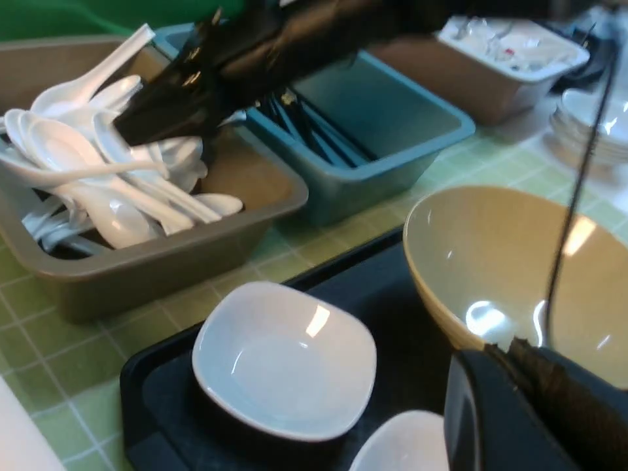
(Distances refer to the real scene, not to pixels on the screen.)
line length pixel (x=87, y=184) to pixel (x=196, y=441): 0.230 meters.
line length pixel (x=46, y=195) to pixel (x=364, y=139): 0.383 meters.
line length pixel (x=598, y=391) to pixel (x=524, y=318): 0.455 meters.
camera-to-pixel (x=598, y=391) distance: 0.098 meters.
